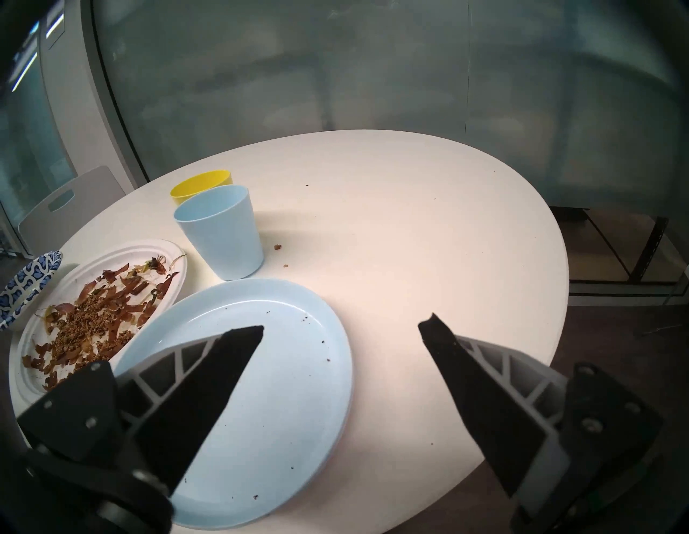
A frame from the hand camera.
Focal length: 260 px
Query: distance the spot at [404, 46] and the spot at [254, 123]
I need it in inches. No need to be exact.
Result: 22 inches
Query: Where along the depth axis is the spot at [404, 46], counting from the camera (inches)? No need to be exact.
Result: 25 inches
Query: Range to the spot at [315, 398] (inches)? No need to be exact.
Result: 7 inches
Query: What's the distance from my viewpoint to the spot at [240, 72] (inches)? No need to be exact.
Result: 30 inches
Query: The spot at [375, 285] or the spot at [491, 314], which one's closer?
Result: the spot at [491, 314]
